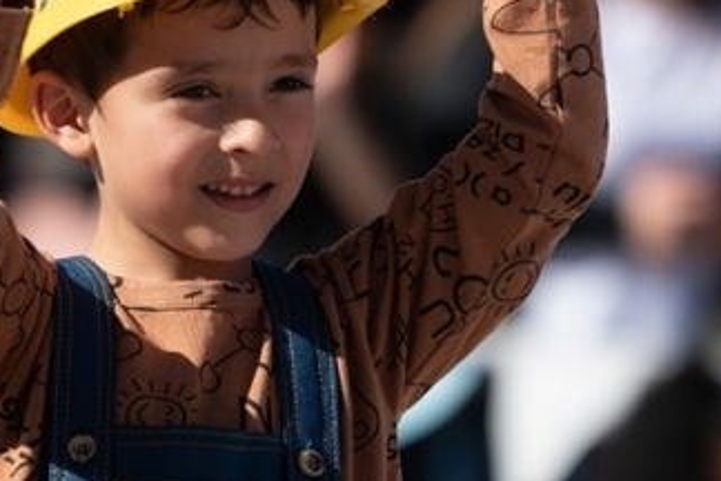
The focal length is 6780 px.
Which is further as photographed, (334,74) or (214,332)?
(334,74)

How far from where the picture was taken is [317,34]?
6.63 metres

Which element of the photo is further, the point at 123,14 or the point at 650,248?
the point at 650,248

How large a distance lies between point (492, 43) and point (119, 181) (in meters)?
0.40

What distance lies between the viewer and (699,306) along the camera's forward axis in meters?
12.3

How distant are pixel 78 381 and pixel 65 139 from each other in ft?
1.26

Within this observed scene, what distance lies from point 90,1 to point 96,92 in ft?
0.65

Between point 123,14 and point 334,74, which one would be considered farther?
point 334,74

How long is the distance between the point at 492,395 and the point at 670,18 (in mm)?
778

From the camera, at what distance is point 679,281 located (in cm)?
1233

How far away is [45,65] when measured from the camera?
21.5 ft

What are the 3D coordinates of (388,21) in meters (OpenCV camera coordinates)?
(0.05, -0.40, 12.52)

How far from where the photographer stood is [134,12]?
6.36 m

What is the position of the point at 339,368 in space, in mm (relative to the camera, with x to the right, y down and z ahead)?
(-20, 122, 6470)

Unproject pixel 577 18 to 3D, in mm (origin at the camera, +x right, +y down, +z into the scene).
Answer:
(206, -211, 6457)

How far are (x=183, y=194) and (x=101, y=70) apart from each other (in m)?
0.18

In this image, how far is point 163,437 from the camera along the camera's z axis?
628 cm

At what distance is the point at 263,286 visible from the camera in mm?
6521

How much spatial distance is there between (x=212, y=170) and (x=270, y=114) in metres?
0.08

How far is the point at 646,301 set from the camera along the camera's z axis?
40.6ft

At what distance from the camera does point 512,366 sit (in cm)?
1227
